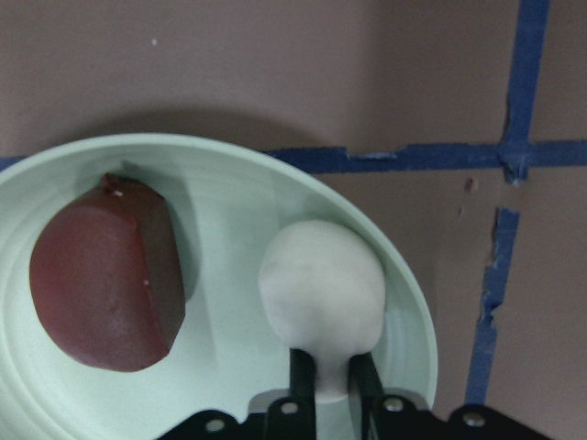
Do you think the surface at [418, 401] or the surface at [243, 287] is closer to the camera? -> The surface at [418, 401]
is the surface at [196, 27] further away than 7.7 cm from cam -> Yes
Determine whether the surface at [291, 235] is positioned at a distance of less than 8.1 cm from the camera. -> No
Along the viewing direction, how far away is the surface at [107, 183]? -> Roughly 13.8 cm
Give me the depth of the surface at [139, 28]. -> Roughly 14.1 cm
